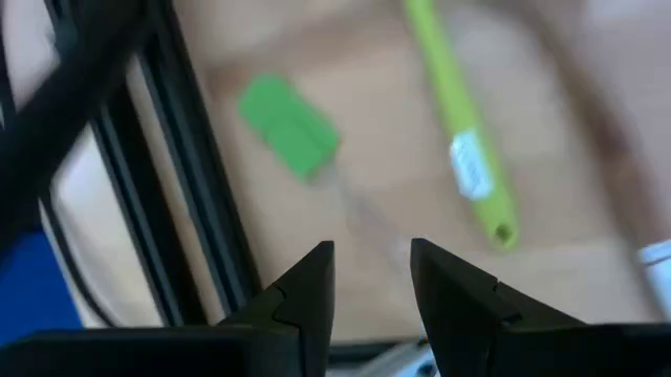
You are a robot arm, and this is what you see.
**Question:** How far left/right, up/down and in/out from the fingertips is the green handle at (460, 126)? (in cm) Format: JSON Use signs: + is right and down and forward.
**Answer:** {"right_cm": 5.2, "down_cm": -2.8, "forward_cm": 7.7}

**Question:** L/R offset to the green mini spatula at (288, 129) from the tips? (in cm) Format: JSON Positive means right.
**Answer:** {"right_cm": -4.1}

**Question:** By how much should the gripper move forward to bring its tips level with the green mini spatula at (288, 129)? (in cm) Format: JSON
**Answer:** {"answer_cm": 11.0}

